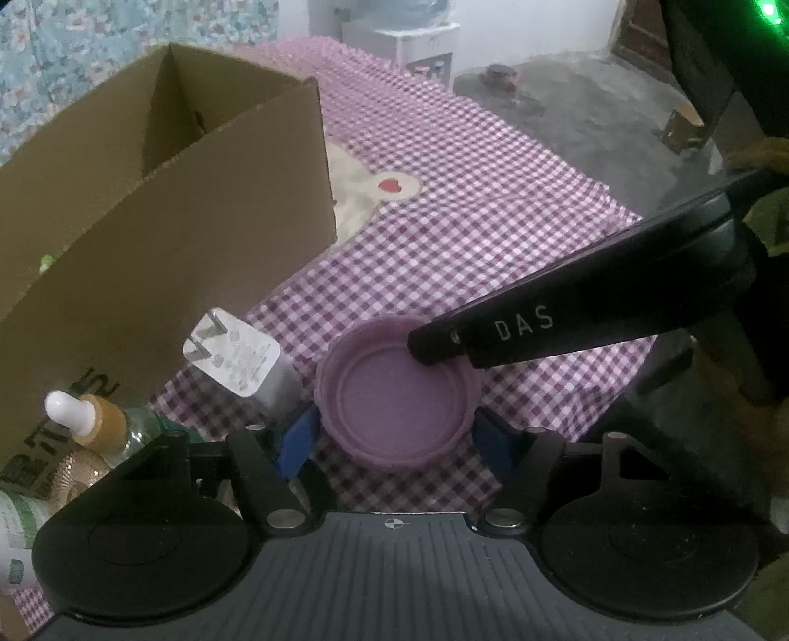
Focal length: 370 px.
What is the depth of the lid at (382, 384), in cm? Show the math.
Actual size ≈ 6.6 cm
Edge pixels: (333, 341), (453, 447)
Size in pixels = √((453 − 333)² + (447 − 341)²) = 160 px
Distance from the camera = focal length × actual size ÷ size in pixels = 370 × 6.6 ÷ 160 = 15.3 cm
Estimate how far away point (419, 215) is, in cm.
23.5
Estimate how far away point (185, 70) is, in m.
0.202
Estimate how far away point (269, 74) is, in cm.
14.0
